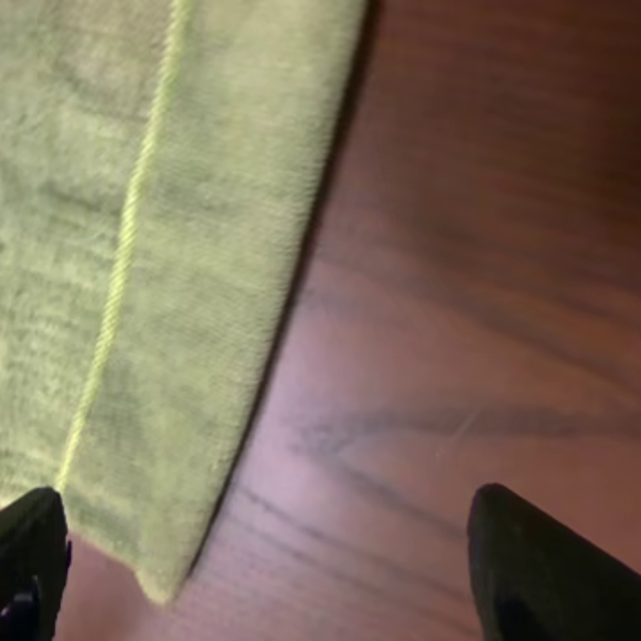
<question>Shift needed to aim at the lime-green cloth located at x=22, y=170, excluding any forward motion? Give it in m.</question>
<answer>0.081 meters left, 0.036 meters up.</answer>
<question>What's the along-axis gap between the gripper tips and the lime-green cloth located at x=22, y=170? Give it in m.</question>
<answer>0.125 meters.</answer>
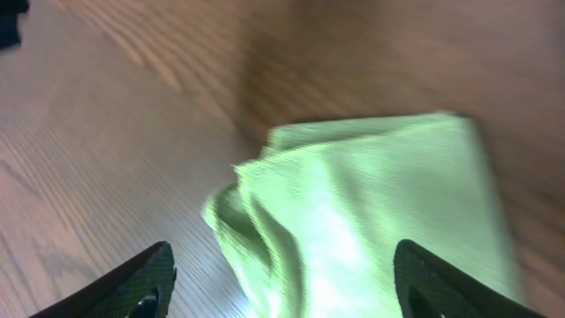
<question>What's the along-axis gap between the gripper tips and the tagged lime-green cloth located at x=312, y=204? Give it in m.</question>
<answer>0.074 meters.</answer>
